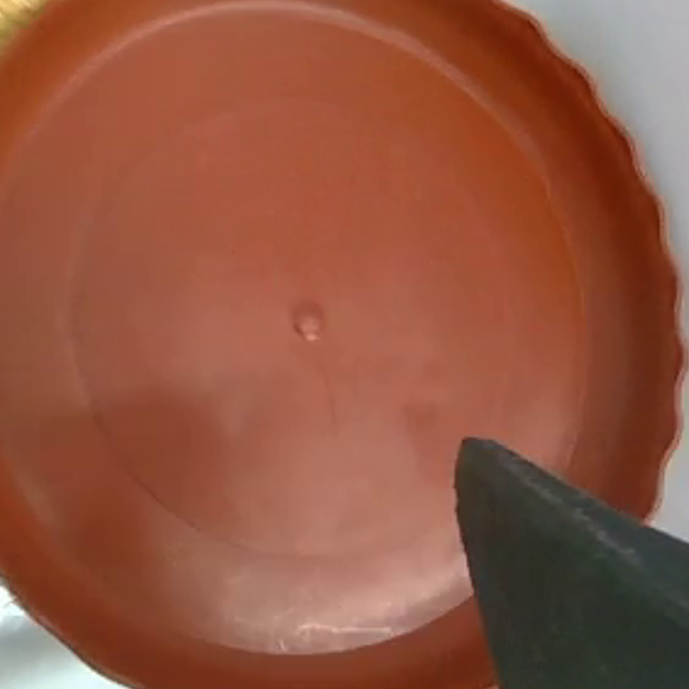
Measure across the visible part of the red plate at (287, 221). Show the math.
Actual size ≈ 16.2 cm
Opposite edges: (37, 614), (541, 32)
Apparent size = √((541 - 37)² + (614 - 32)²) = 770 px
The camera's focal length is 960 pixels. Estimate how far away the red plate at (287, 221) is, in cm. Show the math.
Depth = focal length · actual size / apparent size = 960 · 16.2 / 770 = 20.2 cm
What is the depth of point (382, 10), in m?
0.21
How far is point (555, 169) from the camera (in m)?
0.22
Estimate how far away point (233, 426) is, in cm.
19.7
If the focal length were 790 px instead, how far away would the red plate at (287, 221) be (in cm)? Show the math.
Depth = focal length · actual size / apparent size = 790 · 16.2 / 770 = 16.6 cm
